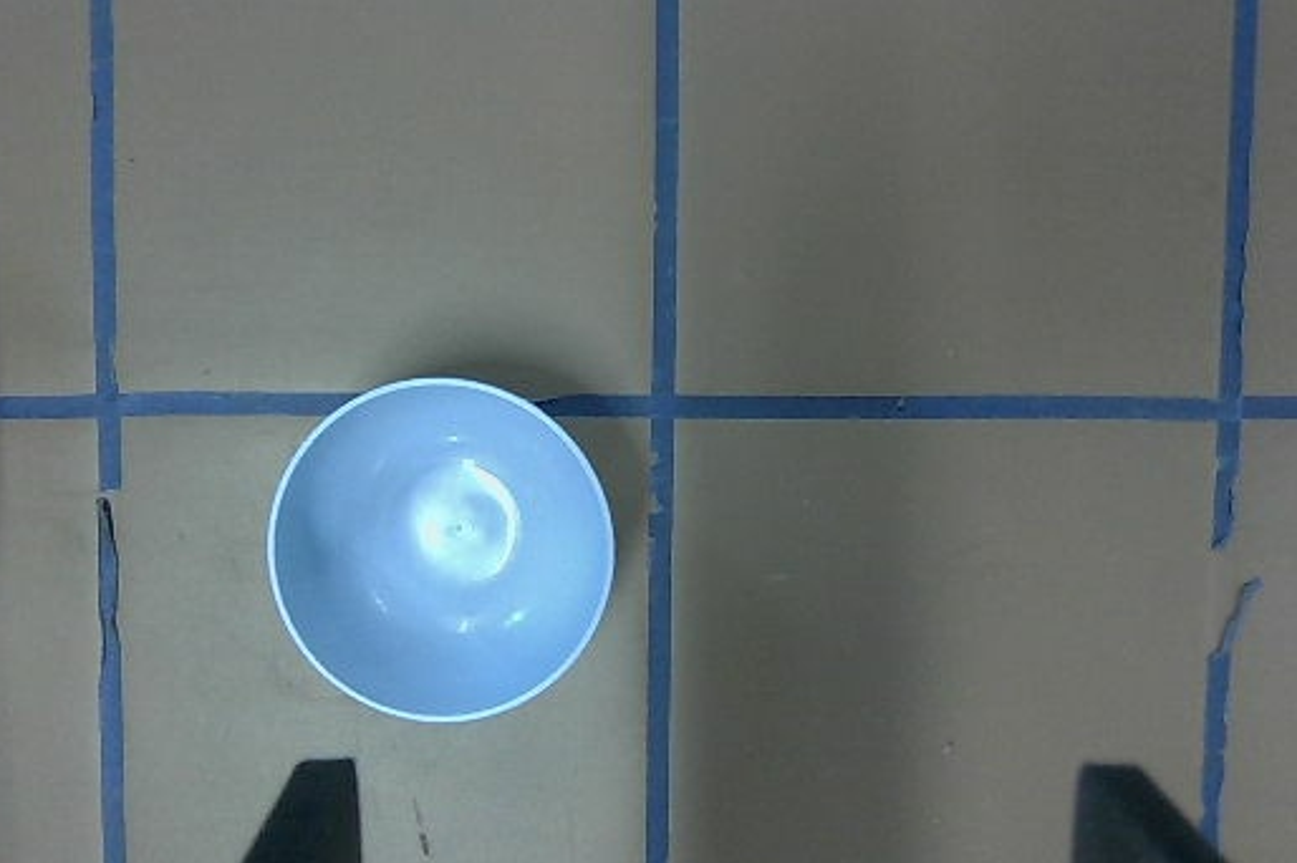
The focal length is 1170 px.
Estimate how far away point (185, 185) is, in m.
0.51
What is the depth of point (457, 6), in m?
0.50
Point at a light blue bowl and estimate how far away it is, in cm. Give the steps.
Pixel: (440, 523)
Endpoints: (268, 550), (611, 550)
Size in the image = 611 − 268 = 343 px
Real size ≈ 13.7 cm
Depth = focal length × real size ÷ size in the image = 1170 × 13.7 ÷ 343 = 46.7 cm
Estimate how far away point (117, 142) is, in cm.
51.0
